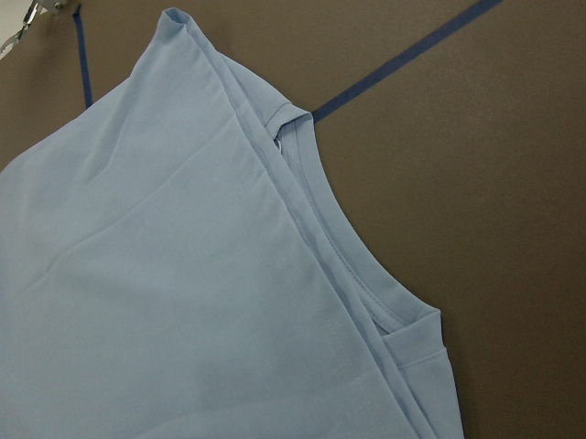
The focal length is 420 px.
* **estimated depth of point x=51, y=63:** 51.8 centimeters
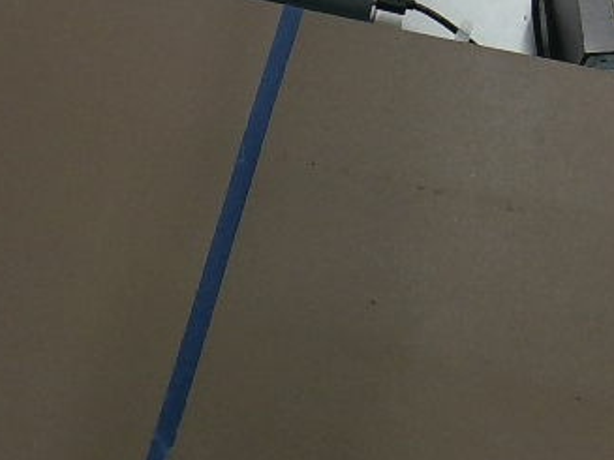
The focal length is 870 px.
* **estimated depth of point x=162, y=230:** 41.4 centimeters
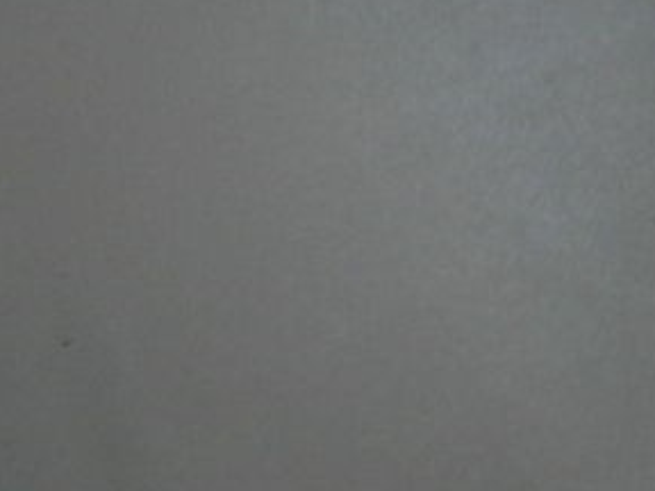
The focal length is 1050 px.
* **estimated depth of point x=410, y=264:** 27.9 centimeters
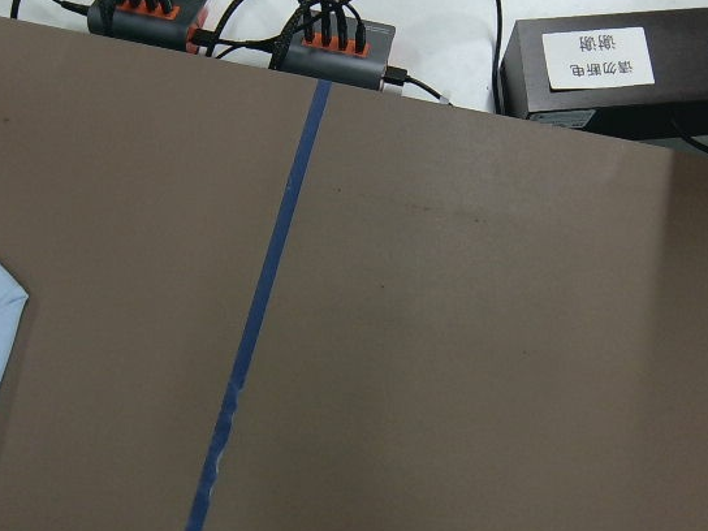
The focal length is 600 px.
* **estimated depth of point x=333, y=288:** 39.8 centimeters
